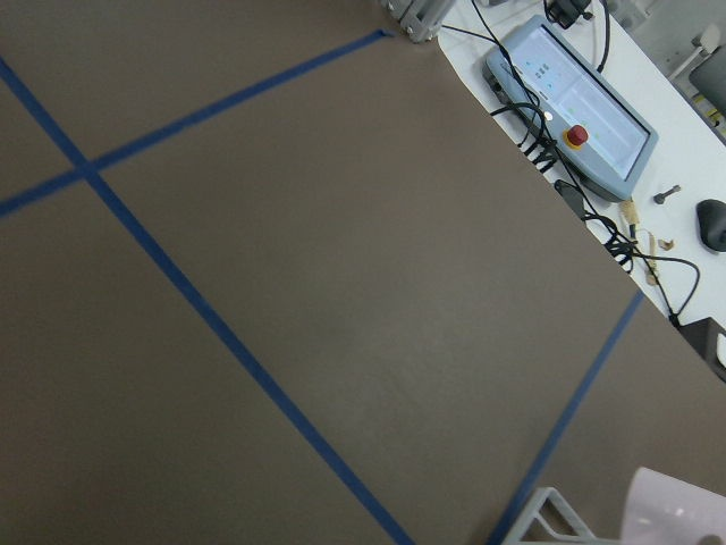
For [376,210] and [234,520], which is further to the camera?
[376,210]

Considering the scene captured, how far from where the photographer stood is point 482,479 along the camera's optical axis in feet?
1.348

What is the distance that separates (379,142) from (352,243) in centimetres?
11.9

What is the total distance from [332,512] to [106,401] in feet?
0.534

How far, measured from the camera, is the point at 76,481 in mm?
297

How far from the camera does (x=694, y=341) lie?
27.11 inches

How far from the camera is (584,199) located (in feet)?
2.503

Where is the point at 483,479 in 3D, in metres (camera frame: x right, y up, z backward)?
(0.094, -0.164, -0.411)

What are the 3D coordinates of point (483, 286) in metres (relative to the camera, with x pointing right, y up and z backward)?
(0.112, -0.015, -0.491)

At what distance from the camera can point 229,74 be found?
45.7cm

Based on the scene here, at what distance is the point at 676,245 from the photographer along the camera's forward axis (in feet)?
2.773

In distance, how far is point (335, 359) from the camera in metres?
0.397

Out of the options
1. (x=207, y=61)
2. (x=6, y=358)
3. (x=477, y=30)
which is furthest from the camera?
(x=477, y=30)

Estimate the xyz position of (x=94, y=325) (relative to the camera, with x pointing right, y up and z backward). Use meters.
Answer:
(-0.171, -0.035, -0.333)

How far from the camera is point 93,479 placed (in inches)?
11.86

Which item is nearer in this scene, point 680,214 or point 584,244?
point 584,244

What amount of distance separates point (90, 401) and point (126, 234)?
115 millimetres

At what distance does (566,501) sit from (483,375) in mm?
123

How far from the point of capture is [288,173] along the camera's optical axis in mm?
444

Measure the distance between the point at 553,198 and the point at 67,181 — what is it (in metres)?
0.474

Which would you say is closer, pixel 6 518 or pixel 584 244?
pixel 6 518

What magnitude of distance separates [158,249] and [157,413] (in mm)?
114

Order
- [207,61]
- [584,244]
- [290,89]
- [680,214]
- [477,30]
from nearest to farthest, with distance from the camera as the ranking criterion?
1. [207,61]
2. [290,89]
3. [584,244]
4. [477,30]
5. [680,214]
